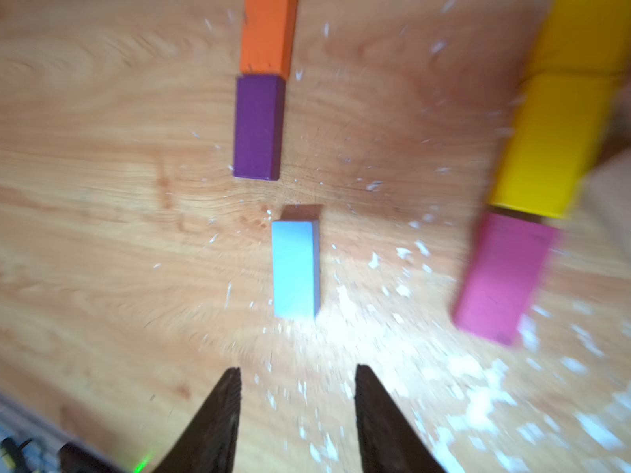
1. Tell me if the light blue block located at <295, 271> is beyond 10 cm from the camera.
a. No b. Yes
b
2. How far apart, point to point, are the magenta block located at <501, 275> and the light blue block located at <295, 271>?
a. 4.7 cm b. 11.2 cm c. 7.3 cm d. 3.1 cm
b
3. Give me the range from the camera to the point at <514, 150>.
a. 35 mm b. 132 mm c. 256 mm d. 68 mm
b
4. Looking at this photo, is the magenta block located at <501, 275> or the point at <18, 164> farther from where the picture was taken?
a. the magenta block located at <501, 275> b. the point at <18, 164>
b
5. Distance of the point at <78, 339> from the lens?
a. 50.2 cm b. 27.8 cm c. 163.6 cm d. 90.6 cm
b
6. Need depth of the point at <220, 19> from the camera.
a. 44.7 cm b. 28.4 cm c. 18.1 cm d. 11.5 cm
c
